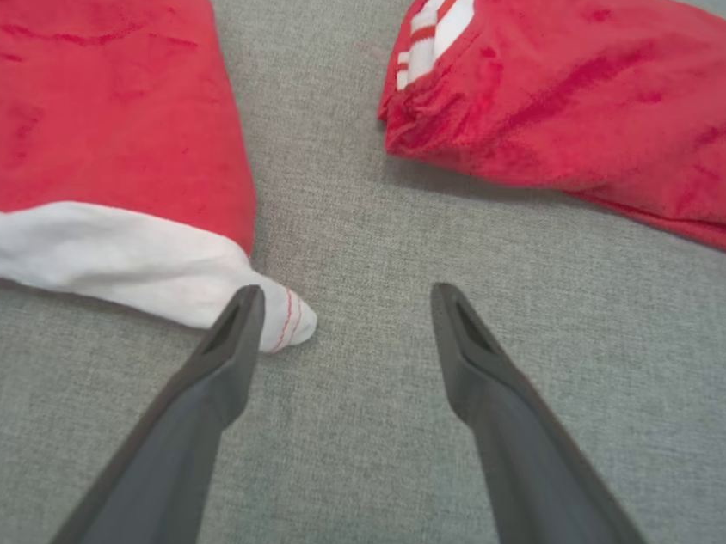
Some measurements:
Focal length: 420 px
Which is closer to the camera if you compare the spot at (162, 73) and the spot at (434, 204)? Tell me briefly.
Closer: the spot at (162, 73)
Tell me the distance between the camera and the spot at (559, 437). Tell me briefly.
Maybe 6.6 centimetres.
Let me know the depth of the spot at (378, 465). Tell me briefly.
About 13.0 centimetres from the camera.
Is the spot at (322, 260) less than 30 centimetres away from where the picture was taken? (Y/N)
Y
Could you estimate how far the spot at (702, 371) is from the camera? Tell me briefly.
Approximately 15.7 centimetres.
please estimate depth for the spot at (680, 78)
Tell me briefly.
17.1 centimetres, roughly.
Find the real distance, not the image one, between the spot at (559, 437) and the spot at (702, 371). Tell me briefly.
Somewhere around 12.8 centimetres.
